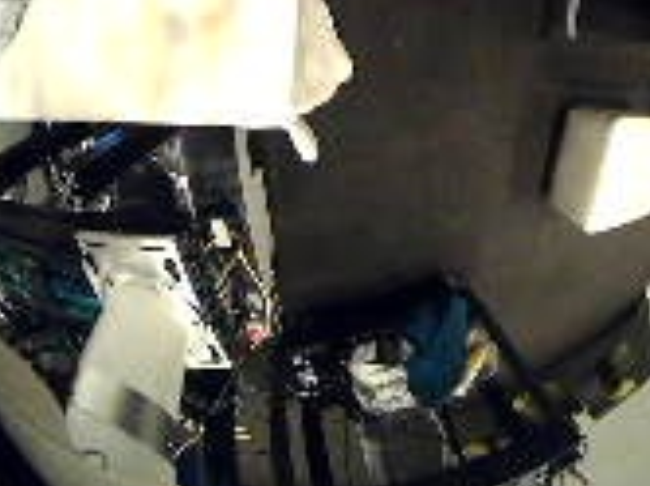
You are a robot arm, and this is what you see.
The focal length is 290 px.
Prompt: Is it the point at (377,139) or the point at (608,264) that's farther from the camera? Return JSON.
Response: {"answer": "point at (608,264)"}

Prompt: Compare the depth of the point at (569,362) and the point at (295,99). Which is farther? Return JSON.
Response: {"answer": "point at (569,362)"}

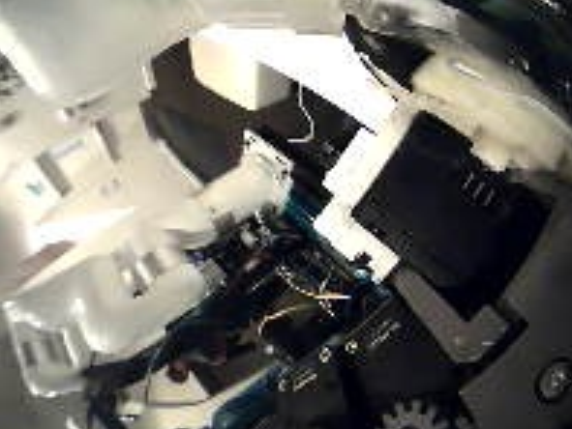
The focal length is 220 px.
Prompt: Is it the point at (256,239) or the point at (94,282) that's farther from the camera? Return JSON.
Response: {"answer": "point at (256,239)"}

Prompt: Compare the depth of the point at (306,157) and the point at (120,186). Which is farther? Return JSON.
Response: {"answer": "point at (120,186)"}

